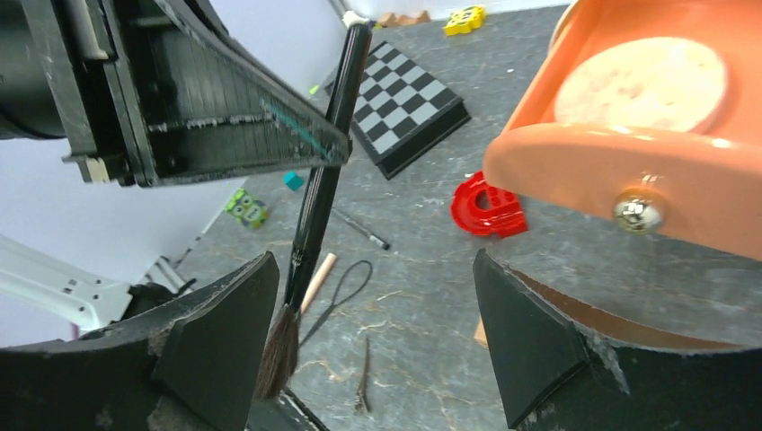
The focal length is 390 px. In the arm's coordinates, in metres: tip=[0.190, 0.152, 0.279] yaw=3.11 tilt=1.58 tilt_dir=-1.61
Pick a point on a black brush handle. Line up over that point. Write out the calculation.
Black brush handle: at (323, 175)
Spot straight below the gripper: (536, 410)
Gap right in the picture: about -0.023 m
Gap up in the picture: about 0.049 m
Picture right, in the arm's axes = (cos(yaw), sin(yaw)) = (cos(3.11), sin(3.11)) = (-1.000, 0.032)
Picture up, in the arm's axes = (-sin(yaw), cos(yaw)) = (-0.032, -1.000)
Move = gap right * picture right + gap up * picture up = -0.023 * (-1.000, 0.032) + 0.049 * (-0.032, -1.000) = (0.021, -0.050) m
New position = tip + move = (0.190, 0.152) + (0.021, -0.050) = (0.211, 0.102) m
Distance to move = sqrt(0.021^2 + (-0.050)^2) = 0.054 m
Lined up before moving (within 0.02 m)? 0.054 >= 0.02, so no
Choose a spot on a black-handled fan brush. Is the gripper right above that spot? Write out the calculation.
Black-handled fan brush: at (281, 347)
Spot straight below the gripper: (536, 410)
Gap right in the picture: about -0.074 m
Gap up in the picture: about -0.008 m (measured in the arm's xy plane; from this camera angle, the point appears above the landing spot)
Picture right, in the arm's axes = (cos(yaw), sin(yaw)) = (cos(3.11), sin(3.11)) = (-1.000, 0.032)
Picture up, in the arm's axes = (-sin(yaw), cos(yaw)) = (-0.032, -1.000)
Move = gap right * picture right + gap up * picture up = -0.074 * (-1.000, 0.032) + (-0.008) * (-0.032, -1.000) = (0.074, 0.006) m
New position = tip + move = (0.190, 0.152) + (0.074, 0.006) = (0.264, 0.158) m
Distance to move = sqrt(0.074^2 + 0.006^2) = 0.074 m
Lined up (within 0.02 m)? 0.074 >= 0.02, so no
